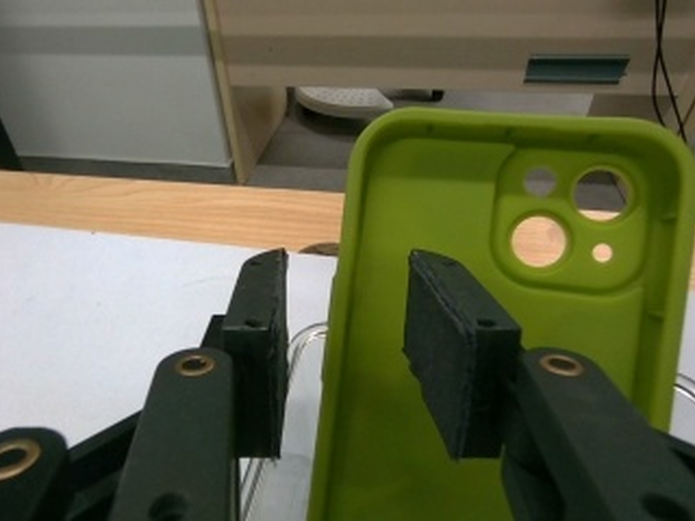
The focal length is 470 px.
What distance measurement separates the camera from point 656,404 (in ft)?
0.35

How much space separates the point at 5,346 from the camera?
215 millimetres

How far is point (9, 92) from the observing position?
1366 mm

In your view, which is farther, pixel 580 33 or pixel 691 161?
pixel 580 33

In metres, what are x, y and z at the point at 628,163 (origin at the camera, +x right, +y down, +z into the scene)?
(0.065, -0.023, 0.115)

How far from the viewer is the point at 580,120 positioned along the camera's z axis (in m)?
0.11

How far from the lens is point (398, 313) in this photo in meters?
0.12

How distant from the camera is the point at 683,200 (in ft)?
0.35

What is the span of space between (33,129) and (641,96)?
1.73 m

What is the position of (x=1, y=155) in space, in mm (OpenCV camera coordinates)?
(-1005, -307, 1280)

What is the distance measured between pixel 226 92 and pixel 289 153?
385 mm

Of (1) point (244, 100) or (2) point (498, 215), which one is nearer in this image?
(2) point (498, 215)

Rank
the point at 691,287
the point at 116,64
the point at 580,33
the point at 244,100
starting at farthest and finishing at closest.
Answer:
the point at 244,100 > the point at 116,64 > the point at 580,33 > the point at 691,287

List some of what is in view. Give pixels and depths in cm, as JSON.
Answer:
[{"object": "green phone case", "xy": [583, 320], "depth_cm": 11.7}]

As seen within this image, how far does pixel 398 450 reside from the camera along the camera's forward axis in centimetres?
12.1

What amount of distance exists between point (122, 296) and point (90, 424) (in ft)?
0.25

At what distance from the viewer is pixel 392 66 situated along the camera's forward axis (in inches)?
47.75
